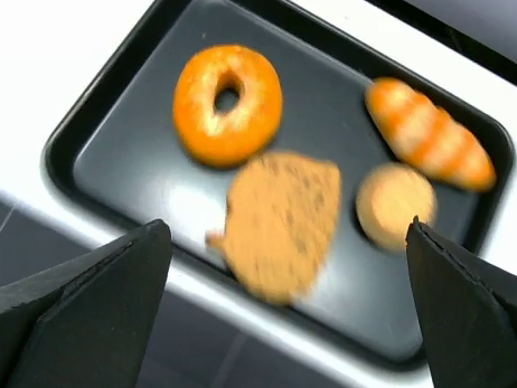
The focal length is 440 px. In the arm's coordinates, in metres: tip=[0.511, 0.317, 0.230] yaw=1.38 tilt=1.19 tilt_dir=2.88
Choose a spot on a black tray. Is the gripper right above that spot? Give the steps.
Black tray: pixel (116, 159)
Going straight down, the gripper lands at: (255, 278)
Offset right in the picture: about -0.115 m
Offset up in the picture: about 0.092 m
Picture right, in the arm's axes = (cos(yaw), sin(yaw)) = (cos(1.38), sin(1.38)) = (0.190, 0.982)
Picture up, in the arm's axes = (-sin(yaw), cos(yaw)) = (-0.982, 0.190)
Move = offset right * picture right + offset up * picture up = -0.115 * (0.190, 0.982) + 0.092 * (-0.982, 0.190) = (-0.112, -0.095) m
Target = tip + move = (0.511, 0.317) + (-0.112, -0.095) = (0.399, 0.222) m
Length of the move = sqrt((-0.112)^2 + (-0.095)^2) = 0.147 m
Lined up (within 0.02 m)? 0.147 >= 0.02, so no
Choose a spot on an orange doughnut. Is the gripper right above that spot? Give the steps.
Orange doughnut: pixel (221, 140)
Going straight down, the gripper lands at: (255, 278)
Offset right in the picture: about -0.032 m
Offset up in the picture: about 0.102 m
Picture right, in the arm's axes = (cos(yaw), sin(yaw)) = (cos(1.38), sin(1.38)) = (0.190, 0.982)
Picture up, in the arm's axes = (-sin(yaw), cos(yaw)) = (-0.982, 0.190)
Move = offset right * picture right + offset up * picture up = -0.032 * (0.190, 0.982) + 0.102 * (-0.982, 0.190) = (-0.106, -0.012) m
Target = tip + move = (0.511, 0.317) + (-0.106, -0.012) = (0.405, 0.305) m
Length of the move = sqrt((-0.106)^2 + (-0.012)^2) = 0.107 m
Lined up (within 0.02 m)? 0.107 >= 0.02, so no
